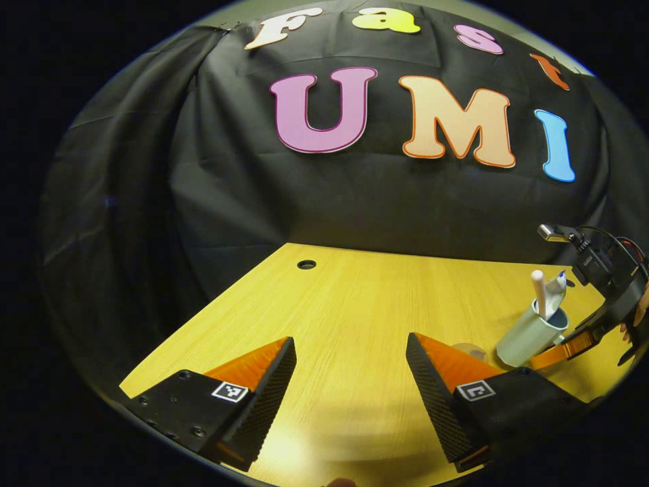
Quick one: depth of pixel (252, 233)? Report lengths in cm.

72.0 cm

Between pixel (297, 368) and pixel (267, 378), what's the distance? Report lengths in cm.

22.3 cm

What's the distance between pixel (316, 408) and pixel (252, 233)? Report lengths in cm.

63.4 cm

